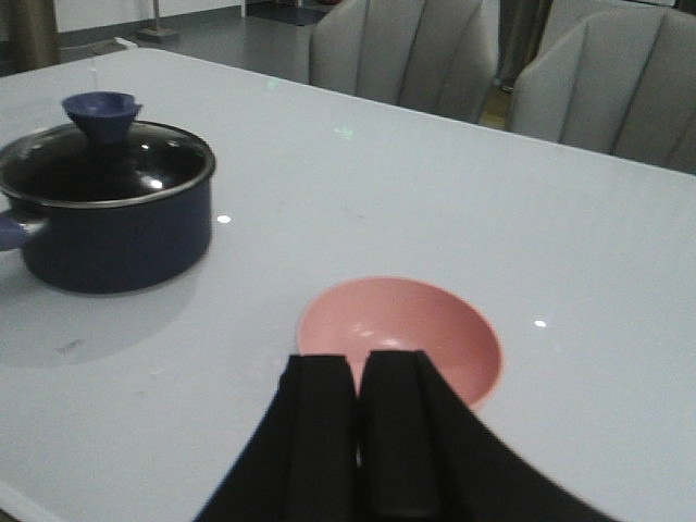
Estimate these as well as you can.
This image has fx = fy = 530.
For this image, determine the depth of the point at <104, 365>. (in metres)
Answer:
Around 0.384 m.
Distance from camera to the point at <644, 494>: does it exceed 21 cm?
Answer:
Yes
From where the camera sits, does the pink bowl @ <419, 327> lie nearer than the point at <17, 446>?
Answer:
No
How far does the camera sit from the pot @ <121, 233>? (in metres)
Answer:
It's about 0.410 m away.
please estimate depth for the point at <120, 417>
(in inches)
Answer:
Roughly 13.7 in from the viewpoint.
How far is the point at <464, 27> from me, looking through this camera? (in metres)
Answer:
Somewhere near 1.289 m.
